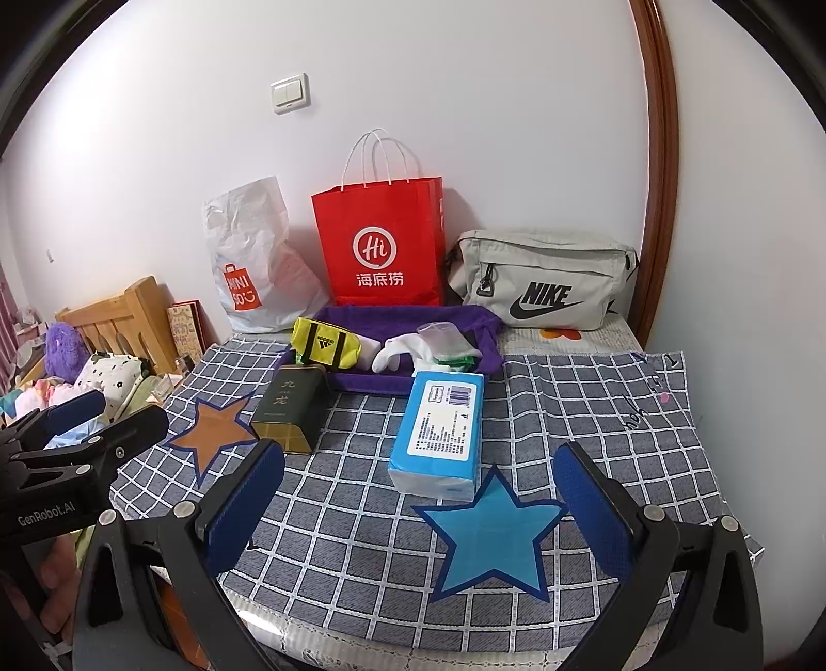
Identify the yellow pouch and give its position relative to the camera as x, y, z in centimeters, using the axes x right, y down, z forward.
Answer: (-14.3, -0.9, 47.2)
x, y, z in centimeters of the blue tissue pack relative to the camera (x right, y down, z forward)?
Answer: (2.1, 9.0, 33.7)
